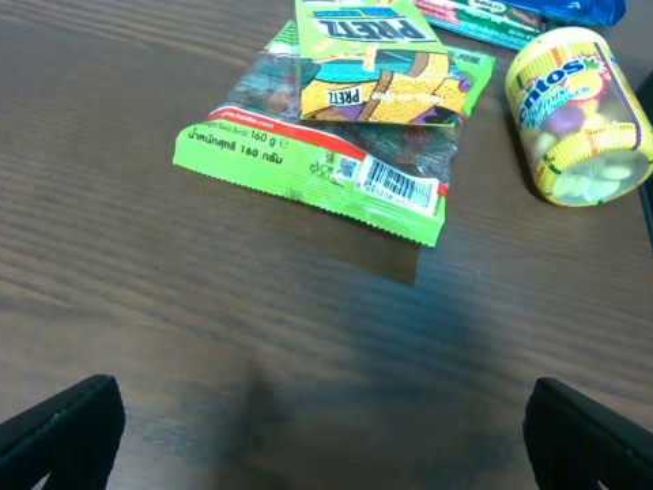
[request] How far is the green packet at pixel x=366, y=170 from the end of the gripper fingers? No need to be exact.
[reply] 0.14 m away.
